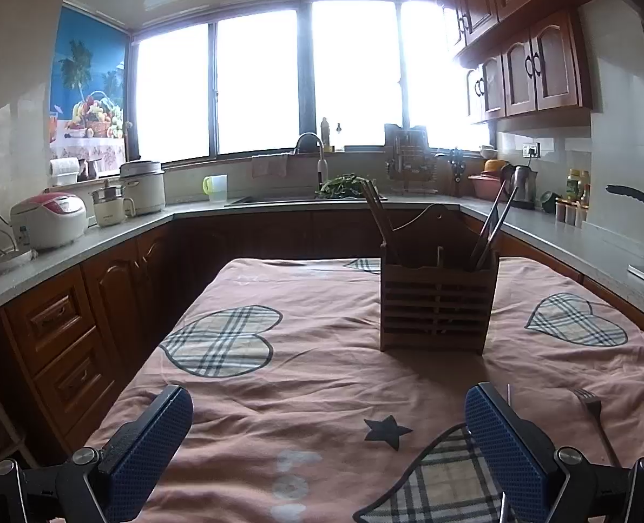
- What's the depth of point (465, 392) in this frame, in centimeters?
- approx. 32.1cm
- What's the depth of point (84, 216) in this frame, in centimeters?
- approx. 109.9cm
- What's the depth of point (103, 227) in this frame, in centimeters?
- approx. 132.3cm
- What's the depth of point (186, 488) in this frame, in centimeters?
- approx. 20.9cm
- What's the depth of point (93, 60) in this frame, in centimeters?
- approx. 152.7cm
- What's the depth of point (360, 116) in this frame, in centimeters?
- approx. 211.4cm
